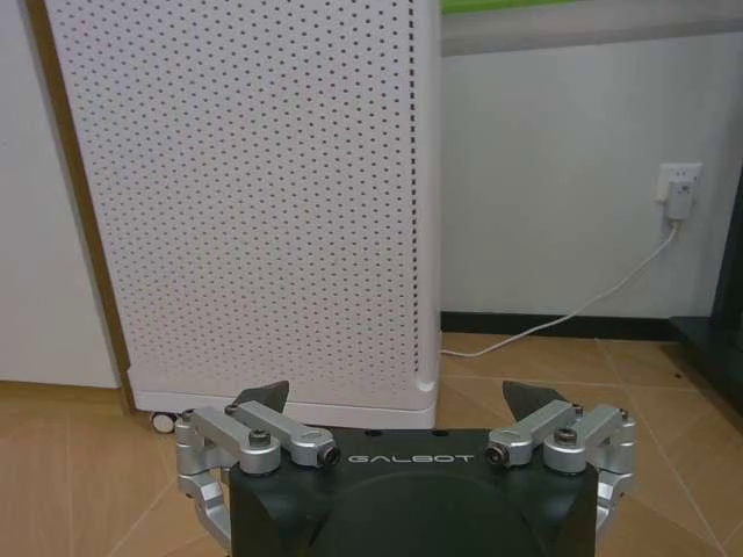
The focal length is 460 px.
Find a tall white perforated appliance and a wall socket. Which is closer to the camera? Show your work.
Tall white perforated appliance: pixel (259, 136), depth: about 63.3 cm
Wall socket: pixel (671, 171), depth: about 100.2 cm
Depths: 63.3 < 100.2
Closer to the camera: tall white perforated appliance
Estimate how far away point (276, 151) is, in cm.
63.5
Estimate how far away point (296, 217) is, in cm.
66.3
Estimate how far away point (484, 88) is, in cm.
102.9
